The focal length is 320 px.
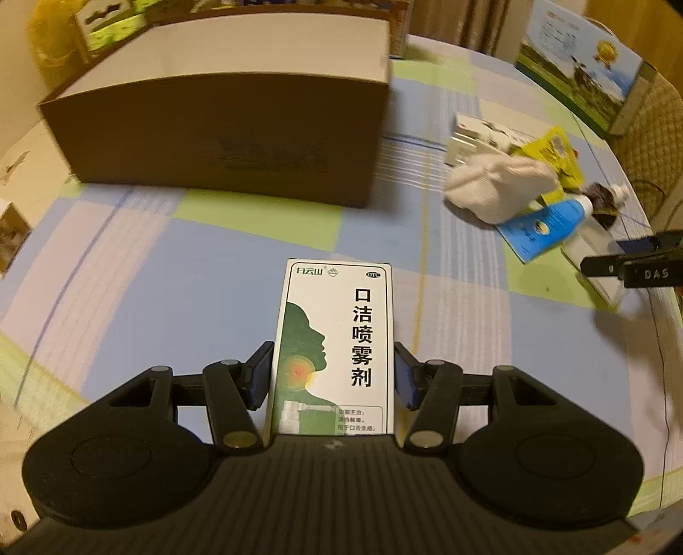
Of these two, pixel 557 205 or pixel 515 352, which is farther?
pixel 557 205

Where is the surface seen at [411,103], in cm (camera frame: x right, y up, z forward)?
(10.4, 22.4, 37.6)

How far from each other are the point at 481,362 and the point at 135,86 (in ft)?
1.065

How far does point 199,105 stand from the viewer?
0.636 feet

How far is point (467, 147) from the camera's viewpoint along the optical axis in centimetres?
28.9

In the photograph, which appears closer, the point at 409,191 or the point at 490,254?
the point at 490,254

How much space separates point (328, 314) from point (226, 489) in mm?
96

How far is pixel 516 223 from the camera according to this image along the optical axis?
268 mm

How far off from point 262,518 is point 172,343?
0.185 metres

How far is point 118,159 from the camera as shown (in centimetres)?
24.4

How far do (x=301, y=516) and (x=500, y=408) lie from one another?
0.181 ft

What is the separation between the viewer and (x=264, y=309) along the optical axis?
21.3cm

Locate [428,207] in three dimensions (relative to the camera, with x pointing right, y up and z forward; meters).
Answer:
(0.086, 0.057, 0.274)

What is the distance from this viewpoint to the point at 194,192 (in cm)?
27.0

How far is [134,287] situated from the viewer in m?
0.215

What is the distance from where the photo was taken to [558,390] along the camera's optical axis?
184 millimetres

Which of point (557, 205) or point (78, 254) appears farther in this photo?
point (557, 205)

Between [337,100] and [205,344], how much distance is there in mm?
182

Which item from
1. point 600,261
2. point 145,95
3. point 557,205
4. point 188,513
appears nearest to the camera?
point 188,513

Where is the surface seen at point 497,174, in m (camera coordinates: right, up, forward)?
(0.133, 0.078, 0.226)

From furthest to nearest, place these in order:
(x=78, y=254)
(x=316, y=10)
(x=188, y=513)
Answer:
(x=316, y=10), (x=78, y=254), (x=188, y=513)

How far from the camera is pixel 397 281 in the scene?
0.231m

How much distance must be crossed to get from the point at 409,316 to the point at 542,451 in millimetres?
169
